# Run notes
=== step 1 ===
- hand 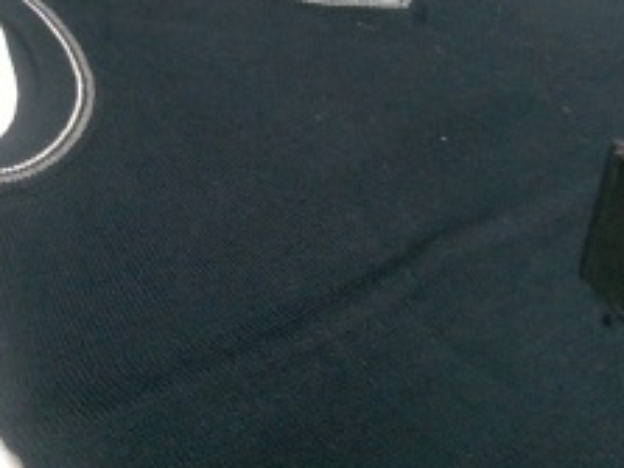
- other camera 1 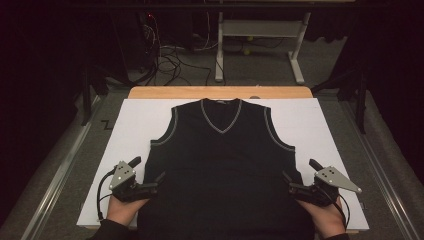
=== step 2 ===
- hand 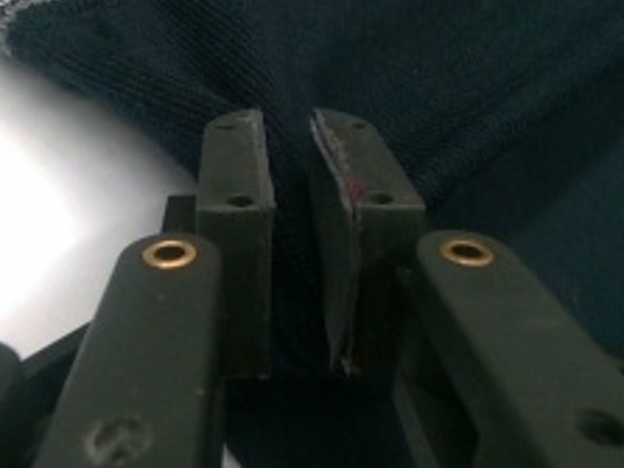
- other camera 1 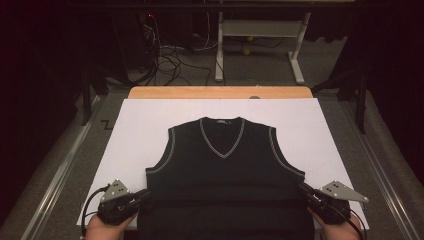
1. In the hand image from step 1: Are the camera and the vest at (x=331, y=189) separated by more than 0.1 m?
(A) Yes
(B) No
(A) Yes
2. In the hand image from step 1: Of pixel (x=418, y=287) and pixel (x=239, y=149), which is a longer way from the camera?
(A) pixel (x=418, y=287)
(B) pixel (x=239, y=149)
(B) pixel (x=239, y=149)
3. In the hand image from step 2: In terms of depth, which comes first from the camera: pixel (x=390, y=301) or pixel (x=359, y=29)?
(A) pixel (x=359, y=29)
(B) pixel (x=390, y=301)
(B) pixel (x=390, y=301)
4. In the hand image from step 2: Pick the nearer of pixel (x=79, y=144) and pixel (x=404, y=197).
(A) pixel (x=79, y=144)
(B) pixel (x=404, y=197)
(B) pixel (x=404, y=197)
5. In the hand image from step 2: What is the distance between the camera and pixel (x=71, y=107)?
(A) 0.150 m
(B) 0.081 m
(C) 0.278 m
(A) 0.150 m
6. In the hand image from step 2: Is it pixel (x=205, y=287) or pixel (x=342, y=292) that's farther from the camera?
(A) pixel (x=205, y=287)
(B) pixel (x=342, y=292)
(B) pixel (x=342, y=292)
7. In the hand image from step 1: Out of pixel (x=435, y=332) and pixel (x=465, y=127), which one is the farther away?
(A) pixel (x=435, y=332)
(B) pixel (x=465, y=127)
(B) pixel (x=465, y=127)
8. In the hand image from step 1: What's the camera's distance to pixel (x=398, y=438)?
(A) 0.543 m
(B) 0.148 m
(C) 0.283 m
(B) 0.148 m
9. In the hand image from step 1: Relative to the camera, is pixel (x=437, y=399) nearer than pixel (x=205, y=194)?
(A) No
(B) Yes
(B) Yes
